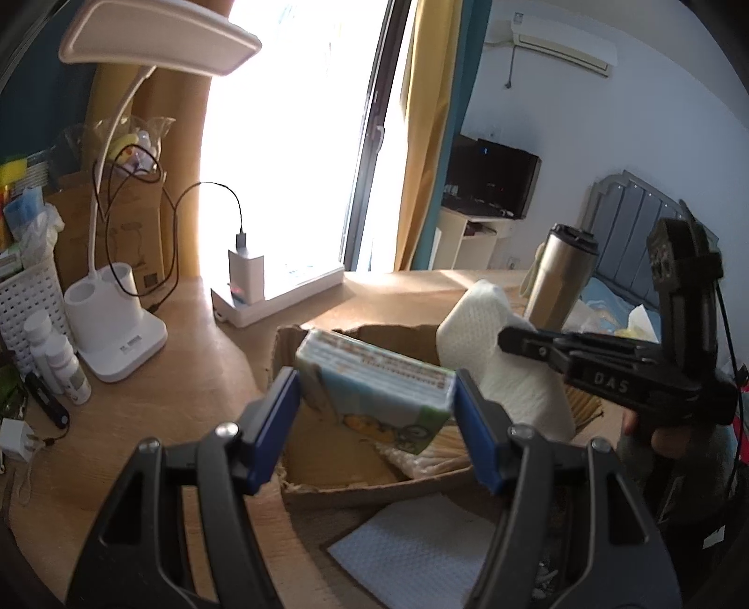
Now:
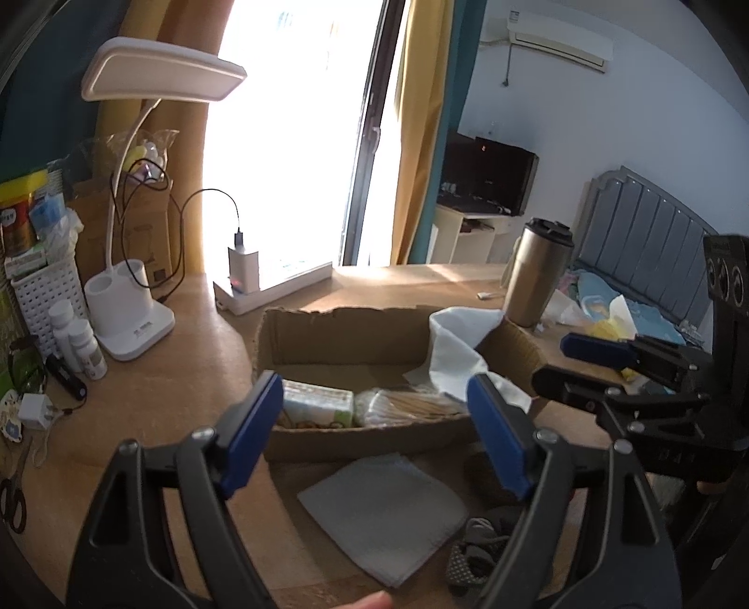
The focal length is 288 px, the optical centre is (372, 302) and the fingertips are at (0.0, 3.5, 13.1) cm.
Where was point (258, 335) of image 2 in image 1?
[270, 356]
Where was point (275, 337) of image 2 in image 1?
[288, 358]
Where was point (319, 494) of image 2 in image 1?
[351, 545]
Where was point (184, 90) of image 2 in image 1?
[184, 57]
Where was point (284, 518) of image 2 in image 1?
[313, 573]
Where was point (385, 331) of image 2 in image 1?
[415, 350]
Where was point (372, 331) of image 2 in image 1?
[402, 350]
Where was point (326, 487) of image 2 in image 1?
[358, 537]
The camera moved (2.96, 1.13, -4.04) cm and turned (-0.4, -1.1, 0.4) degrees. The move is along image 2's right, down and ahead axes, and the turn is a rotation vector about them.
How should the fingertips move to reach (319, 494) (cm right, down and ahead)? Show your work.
Match in image 1: (351, 545)
Lens distortion: too large to triangulate
Depth ~ 17.3 cm
Right of the camera ~ -3.9 cm
Down from the camera ~ 14.0 cm
From the fingertips = (right, down, depth) - fingertips = (-3.9, 14.0, 17.3) - (0.0, 3.5, 13.1) = (-3.9, 10.5, 4.2) cm
If I closed now, would that point be between the fingertips? no
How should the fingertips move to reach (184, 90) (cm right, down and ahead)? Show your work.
Match in image 1: (184, 57)
Lens distortion: too large to triangulate
Depth ~ 14.3 cm
Right of the camera ~ -14.9 cm
Down from the camera ~ -16.9 cm
From the fingertips = (right, down, depth) - fingertips = (-14.9, -16.9, 14.3) - (0.0, 3.5, 13.1) = (-14.9, -20.4, 1.2) cm
If I closed now, would that point be between the fingertips? no
